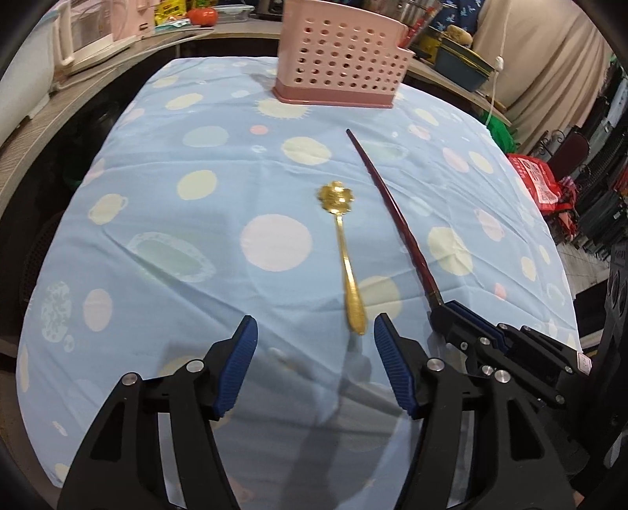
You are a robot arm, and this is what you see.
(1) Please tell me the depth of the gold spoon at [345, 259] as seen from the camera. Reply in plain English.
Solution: It's about 16.9 centimeters away.
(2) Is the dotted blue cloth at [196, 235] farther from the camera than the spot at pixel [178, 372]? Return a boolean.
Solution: True
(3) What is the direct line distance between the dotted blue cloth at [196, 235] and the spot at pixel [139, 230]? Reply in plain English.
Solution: roughly 5.0 centimeters
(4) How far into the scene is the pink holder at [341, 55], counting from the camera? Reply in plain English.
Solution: Looks like 22.0 centimeters.
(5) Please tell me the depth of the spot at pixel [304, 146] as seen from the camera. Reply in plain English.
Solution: Depth: 22.3 centimeters.
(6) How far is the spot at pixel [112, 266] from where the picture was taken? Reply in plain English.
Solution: Its depth is about 12.9 centimeters.
